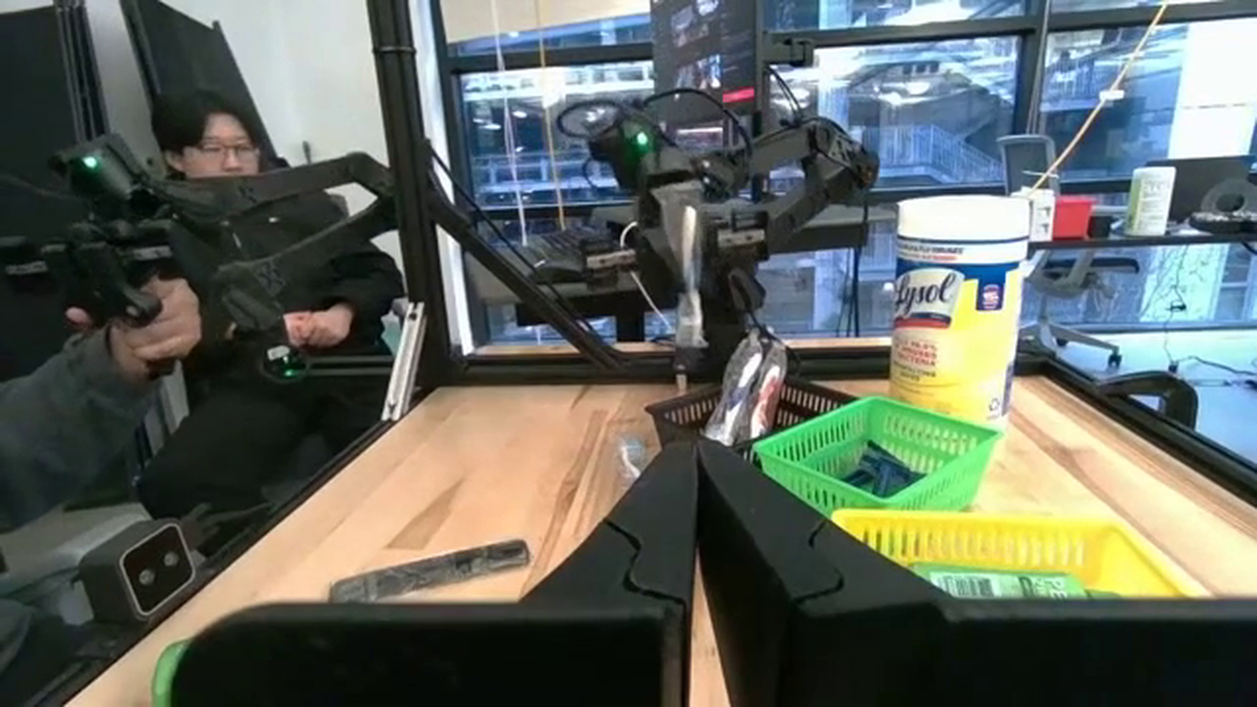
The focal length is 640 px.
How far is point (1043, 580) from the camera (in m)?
0.315
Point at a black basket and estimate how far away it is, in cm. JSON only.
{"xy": [682, 413], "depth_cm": 57.0}
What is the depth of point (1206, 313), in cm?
331.4
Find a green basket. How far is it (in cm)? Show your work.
Position in the image: (818, 440)
Endpoints: (761, 460), (992, 450)
Apparent span = √((992 − 761)² + (460 − 450)²) = 231 px
Physical span ≈ 16.6 cm
Depth = focal length × physical span / apparent span = 640 × 16.6 / 231 = 46.0 cm
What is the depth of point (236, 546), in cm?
46.6
